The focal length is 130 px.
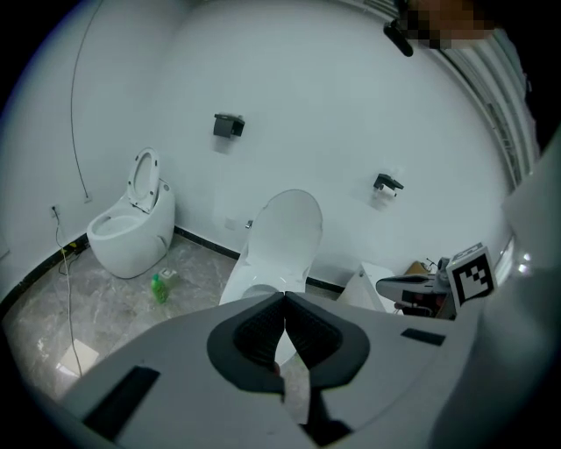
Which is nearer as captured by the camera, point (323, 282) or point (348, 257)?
point (348, 257)

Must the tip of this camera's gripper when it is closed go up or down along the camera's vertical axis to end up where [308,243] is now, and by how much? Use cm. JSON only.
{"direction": "down", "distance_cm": 3.8}

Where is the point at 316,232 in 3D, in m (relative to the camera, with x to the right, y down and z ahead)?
(0.170, 0.038, 0.633)

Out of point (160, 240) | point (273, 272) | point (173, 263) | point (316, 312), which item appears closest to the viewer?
point (316, 312)

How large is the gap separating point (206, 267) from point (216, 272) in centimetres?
9.0

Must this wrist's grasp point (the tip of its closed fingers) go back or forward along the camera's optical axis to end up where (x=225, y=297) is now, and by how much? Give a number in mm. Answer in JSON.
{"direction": "forward", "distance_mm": 340}

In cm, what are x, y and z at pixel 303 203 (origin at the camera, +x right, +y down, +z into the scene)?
(10.1, -10.4, 60.8)

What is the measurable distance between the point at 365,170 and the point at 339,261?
73.3 cm

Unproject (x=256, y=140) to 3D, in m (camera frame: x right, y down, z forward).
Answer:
(-0.166, -0.546, 0.762)

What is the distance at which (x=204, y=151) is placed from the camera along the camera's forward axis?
0.813 m

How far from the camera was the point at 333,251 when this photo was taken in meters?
1.011

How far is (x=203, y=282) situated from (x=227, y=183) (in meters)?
0.744

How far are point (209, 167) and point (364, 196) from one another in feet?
3.712

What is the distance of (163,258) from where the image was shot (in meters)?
0.840

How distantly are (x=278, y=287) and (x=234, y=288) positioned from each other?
0.208m

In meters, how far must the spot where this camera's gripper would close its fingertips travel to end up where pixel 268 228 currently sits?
0.533

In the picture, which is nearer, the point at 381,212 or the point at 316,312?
the point at 316,312

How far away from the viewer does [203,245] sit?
113.9 centimetres

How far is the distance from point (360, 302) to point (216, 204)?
1.254 meters

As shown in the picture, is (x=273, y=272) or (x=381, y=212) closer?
(x=273, y=272)

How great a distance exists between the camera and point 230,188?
90.5cm

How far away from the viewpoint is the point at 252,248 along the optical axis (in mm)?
652

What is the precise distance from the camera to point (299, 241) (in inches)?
25.52

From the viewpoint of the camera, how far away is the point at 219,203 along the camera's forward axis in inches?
37.84

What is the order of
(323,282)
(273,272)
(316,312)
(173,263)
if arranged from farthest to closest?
1. (323,282)
2. (173,263)
3. (273,272)
4. (316,312)

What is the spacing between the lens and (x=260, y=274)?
60.5 centimetres

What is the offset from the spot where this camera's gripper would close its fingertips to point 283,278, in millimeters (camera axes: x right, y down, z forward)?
(-1, 208, 510)
